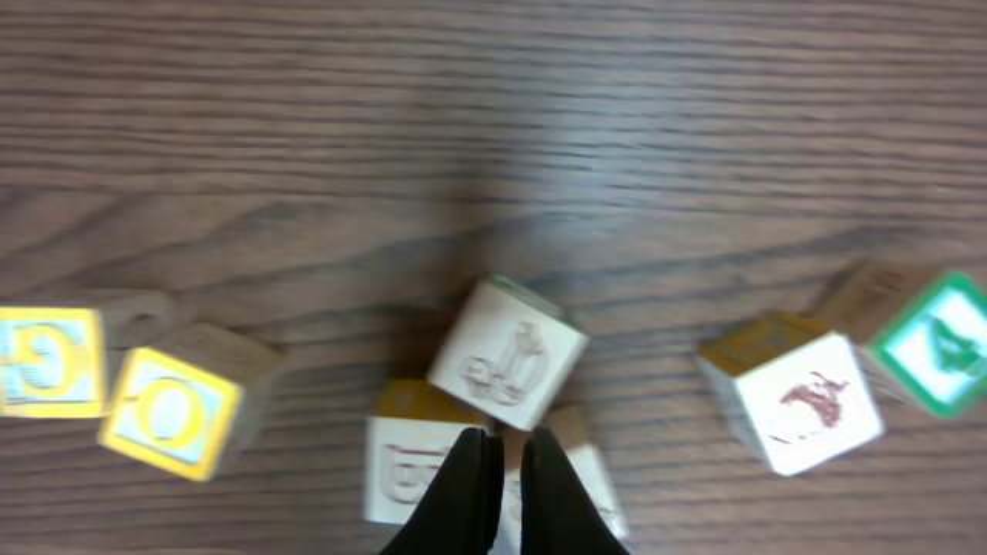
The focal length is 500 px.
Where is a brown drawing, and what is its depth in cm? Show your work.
Pixel: (501, 383)
Endpoints: (472, 395), (543, 347)
Size in pixels = sqrt((543 - 472)^2 + (395 - 347)^2) = 86 px
Real size: about 2.3 cm
Depth = focal length * real size / size in pixels = 500 * 2.3 / 86 = 13.4 cm
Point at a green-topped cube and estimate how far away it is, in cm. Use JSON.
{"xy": [906, 307], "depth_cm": 12.6}
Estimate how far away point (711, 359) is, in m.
0.148
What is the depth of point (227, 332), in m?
0.157
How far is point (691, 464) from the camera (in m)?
0.164
